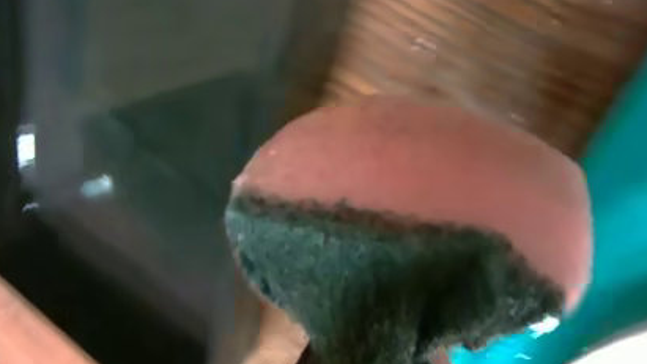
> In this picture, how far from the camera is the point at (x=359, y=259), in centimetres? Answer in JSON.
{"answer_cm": 6.3}
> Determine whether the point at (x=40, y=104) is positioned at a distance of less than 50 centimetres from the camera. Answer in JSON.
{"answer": true}
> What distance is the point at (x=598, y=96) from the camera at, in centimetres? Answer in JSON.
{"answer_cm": 13.5}
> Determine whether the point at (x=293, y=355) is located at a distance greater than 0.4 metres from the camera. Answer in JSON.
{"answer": false}
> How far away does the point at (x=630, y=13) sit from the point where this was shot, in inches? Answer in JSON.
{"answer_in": 4.9}
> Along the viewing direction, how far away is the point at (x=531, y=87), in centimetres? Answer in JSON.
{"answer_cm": 14.5}
